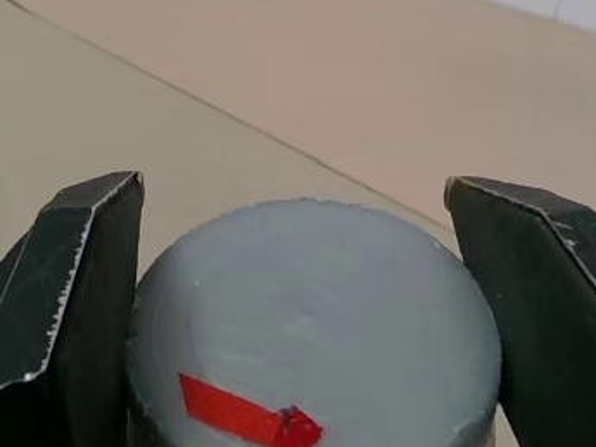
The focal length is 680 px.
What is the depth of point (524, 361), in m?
0.076
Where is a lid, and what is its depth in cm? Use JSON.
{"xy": [315, 335], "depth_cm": 7.7}
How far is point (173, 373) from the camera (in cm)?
7.5
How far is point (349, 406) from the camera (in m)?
0.071
